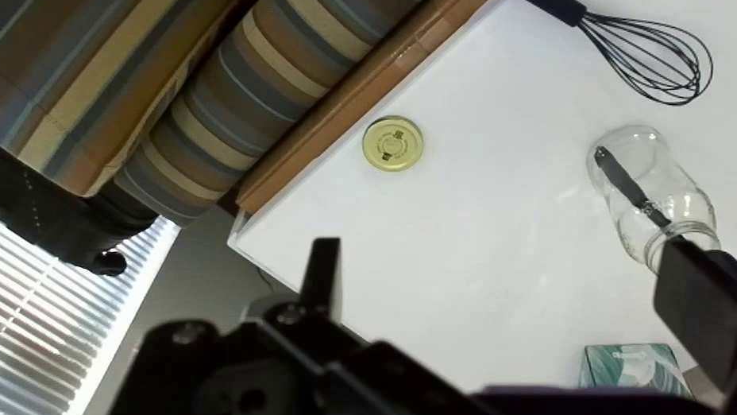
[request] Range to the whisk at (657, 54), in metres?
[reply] 0.58
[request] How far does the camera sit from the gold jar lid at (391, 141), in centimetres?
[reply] 64
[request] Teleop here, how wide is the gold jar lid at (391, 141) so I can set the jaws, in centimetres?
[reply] 7
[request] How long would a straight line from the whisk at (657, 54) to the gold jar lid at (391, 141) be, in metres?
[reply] 0.28
